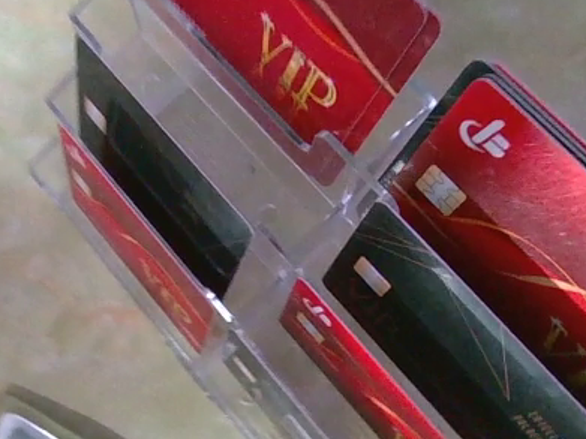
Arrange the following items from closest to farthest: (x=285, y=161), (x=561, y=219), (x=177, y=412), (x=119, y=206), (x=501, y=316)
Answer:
(x=561, y=219), (x=501, y=316), (x=285, y=161), (x=119, y=206), (x=177, y=412)

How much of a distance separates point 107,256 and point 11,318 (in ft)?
0.163

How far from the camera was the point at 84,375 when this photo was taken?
8.96 inches

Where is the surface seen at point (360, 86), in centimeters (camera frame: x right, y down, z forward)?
(1.5, -3.0, 13.9)

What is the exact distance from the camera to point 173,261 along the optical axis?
183 millimetres

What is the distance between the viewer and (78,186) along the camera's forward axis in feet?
0.728

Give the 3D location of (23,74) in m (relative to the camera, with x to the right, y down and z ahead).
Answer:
(-0.122, -0.066, 0.259)

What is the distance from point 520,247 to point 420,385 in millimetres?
55

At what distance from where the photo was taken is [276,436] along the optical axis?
0.216m

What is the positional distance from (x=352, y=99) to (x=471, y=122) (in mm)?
29

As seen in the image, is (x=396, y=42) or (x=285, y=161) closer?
(x=396, y=42)

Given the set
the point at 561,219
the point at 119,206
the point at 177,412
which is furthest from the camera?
the point at 177,412

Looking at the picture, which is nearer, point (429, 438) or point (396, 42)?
point (396, 42)

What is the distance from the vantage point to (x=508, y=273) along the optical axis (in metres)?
0.136

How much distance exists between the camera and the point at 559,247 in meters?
0.125

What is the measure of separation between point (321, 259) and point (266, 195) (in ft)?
0.247

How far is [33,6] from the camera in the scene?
26.6 cm

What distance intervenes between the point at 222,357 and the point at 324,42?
13.1cm

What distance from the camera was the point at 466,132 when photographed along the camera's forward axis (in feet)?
0.417

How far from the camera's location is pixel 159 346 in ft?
0.747

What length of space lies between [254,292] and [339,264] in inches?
1.31

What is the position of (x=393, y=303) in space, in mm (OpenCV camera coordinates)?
(26, 22, 154)

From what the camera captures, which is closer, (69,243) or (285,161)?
(285,161)
